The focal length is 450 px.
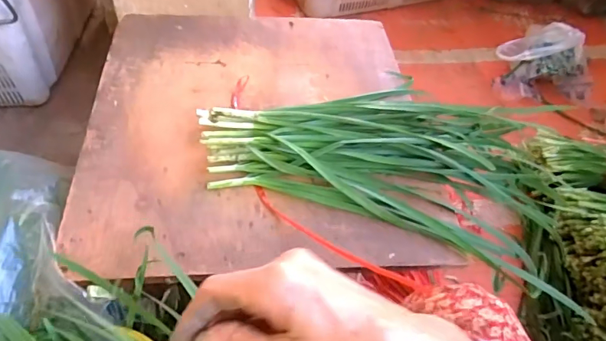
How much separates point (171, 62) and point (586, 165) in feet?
2.55

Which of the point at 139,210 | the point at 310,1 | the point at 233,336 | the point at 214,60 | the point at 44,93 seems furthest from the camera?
the point at 310,1

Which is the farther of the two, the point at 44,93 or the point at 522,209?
the point at 44,93

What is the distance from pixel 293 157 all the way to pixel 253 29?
0.917 ft

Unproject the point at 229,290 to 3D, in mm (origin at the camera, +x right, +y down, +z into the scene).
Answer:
(-41, 65, 250)

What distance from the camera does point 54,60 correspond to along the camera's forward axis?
110.3 centimetres

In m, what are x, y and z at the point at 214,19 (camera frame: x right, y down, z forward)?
(-0.144, -0.245, 0.700)

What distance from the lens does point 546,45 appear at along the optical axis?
113.2 cm

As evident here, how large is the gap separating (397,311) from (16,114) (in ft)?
3.77

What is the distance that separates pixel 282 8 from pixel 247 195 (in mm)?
1016

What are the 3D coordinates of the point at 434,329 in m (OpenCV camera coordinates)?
(0.068, 0.082, 0.241)

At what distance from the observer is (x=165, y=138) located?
53.7cm

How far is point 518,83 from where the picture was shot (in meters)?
1.17

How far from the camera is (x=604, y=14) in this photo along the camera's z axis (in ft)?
4.61

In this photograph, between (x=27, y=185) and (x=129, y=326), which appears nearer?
(x=129, y=326)

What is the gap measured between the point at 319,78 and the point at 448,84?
26.89 inches

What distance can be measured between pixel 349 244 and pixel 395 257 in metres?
0.05

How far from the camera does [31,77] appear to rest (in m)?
0.99

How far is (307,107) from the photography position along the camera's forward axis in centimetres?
53.7

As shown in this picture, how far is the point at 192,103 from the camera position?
57.6 cm

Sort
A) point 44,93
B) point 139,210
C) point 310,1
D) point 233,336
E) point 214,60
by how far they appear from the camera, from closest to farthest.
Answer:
point 233,336
point 139,210
point 214,60
point 44,93
point 310,1

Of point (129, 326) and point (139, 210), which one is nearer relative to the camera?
point (129, 326)

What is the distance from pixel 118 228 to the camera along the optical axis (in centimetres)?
45.8
